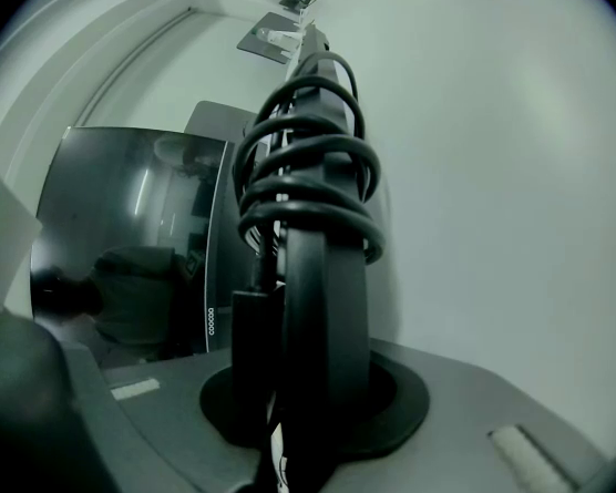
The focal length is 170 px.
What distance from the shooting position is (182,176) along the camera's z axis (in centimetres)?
22.8

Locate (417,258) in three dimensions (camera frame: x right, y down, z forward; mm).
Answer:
(61, 7, 83)

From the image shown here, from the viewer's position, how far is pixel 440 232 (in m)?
0.072

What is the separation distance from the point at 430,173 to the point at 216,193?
28.8 centimetres

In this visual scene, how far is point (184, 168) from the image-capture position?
230 millimetres

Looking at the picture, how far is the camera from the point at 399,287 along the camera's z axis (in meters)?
0.091

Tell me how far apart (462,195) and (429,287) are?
0.164ft

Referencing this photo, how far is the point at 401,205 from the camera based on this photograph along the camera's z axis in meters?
0.094

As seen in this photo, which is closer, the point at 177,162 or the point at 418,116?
the point at 418,116

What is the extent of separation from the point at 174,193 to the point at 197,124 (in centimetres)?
29.5

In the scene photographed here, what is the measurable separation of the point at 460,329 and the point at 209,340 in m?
0.306

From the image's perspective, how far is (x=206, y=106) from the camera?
1.204 ft

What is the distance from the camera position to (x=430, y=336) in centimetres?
6.9

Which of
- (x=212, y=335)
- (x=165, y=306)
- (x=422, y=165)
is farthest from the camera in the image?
(x=212, y=335)

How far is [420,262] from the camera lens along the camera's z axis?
0.081 metres

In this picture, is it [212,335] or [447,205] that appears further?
[212,335]

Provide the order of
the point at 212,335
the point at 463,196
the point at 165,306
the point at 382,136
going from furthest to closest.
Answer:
the point at 212,335, the point at 165,306, the point at 382,136, the point at 463,196

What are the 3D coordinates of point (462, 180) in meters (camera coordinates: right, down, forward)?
(0.076, -0.034, 0.061)

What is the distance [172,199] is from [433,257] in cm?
32.4

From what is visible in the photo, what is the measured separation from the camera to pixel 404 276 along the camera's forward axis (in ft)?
0.291

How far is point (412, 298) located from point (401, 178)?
74mm

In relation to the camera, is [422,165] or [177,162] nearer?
[422,165]

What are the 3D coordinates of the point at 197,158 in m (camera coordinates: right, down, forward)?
(-0.189, -0.149, 0.241)
